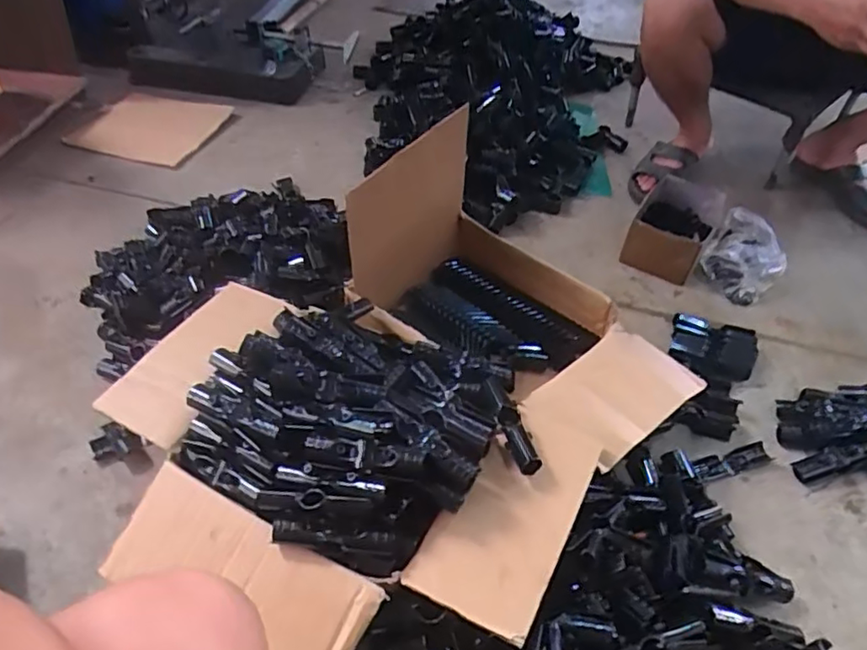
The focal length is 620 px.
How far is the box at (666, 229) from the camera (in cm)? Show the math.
Endpoints: (693, 182), (652, 275)
Physical size: about 20.0 cm
Size in pixels = sqrt((693 - 652)^2 + (275 - 182)^2) = 102 px
Distance from the camera = focal length * physical size / size in pixels = 620 * 20.0 / 102 = 121.6 cm
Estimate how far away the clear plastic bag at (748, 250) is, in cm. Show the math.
Endpoints: (770, 225), (715, 289)
Physical size: about 16.2 cm
Size in pixels = sqrt((770 - 715)^2 + (289 - 225)^2) = 84 px
Distance from the camera = focal length * physical size / size in pixels = 620 * 16.2 / 84 = 119.6 cm
